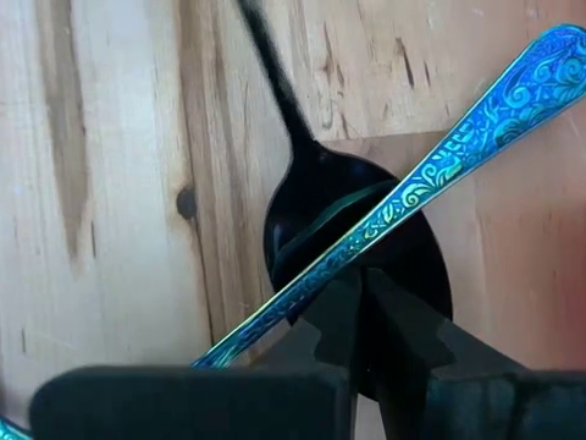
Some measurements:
- The dark spoon @ (414, 263) is how far from the camera (mm)?
- 104 millimeters
- What's the camera's distance to the iridescent blue handle @ (425, 182) (mm)?
- 101 millimeters
- Camera distance of the spot at (496, 160) (mm)?
- 106 millimeters
- How far apart are the dark spoon @ (414, 263) and the iridescent blue handle @ (425, 182) in real space, point to point (mm)?
- 21 millimeters
- Calculate the distance from the spot at (77, 39) to the spot at (205, 180). (Unit: mm)
- 46 millimeters
- What's the spatial distance between the spot at (300, 93) and the spot at (525, 291) (mm)?
- 82 millimeters
- How far away does the spot at (570, 109) sit from the point where this was shot (mm)?
- 106 millimeters
